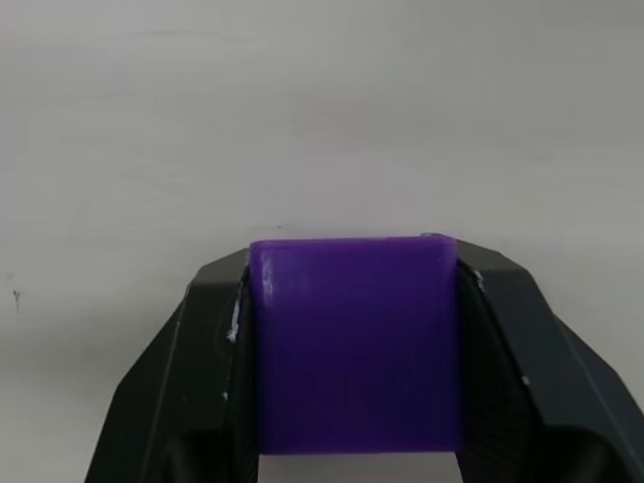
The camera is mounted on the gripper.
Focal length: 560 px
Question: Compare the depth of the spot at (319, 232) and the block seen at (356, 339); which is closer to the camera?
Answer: The block seen at (356, 339)

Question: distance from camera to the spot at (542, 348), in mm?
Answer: Approximately 65mm

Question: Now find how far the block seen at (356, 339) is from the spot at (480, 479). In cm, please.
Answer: Approximately 2.3cm

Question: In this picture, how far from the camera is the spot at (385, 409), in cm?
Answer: Approximately 7.8cm

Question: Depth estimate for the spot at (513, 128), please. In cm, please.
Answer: Approximately 10.5cm

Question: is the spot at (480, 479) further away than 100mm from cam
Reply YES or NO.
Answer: NO

